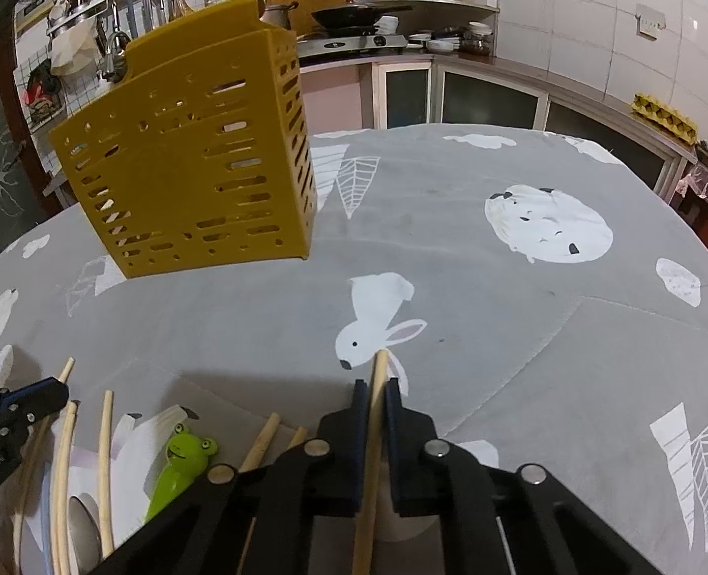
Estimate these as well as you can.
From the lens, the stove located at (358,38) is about 93.7 centimetres away.
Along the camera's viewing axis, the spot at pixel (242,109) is 12.2 centimetres out.
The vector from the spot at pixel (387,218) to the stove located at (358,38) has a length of 118.7 centimetres.
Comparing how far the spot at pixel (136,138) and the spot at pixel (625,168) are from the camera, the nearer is the spot at pixel (136,138).
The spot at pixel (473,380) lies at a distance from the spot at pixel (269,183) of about 13.7 centimetres.
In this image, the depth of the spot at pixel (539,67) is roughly 112.0 centimetres.
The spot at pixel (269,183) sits 15.2 centimetres from the camera.
